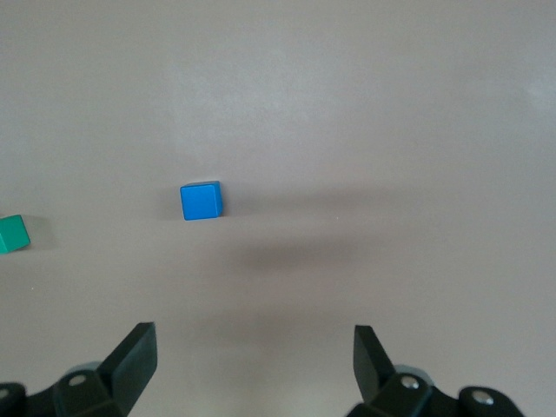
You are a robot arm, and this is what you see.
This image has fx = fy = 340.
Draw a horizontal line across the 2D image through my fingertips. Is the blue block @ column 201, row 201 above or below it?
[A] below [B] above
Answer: B
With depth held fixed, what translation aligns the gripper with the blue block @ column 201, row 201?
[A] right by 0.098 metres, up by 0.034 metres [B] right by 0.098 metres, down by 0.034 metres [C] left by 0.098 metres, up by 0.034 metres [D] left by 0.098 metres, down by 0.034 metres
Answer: C
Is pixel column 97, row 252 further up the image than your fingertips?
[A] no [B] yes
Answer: B
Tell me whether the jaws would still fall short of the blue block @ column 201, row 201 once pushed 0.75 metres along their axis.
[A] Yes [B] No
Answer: B
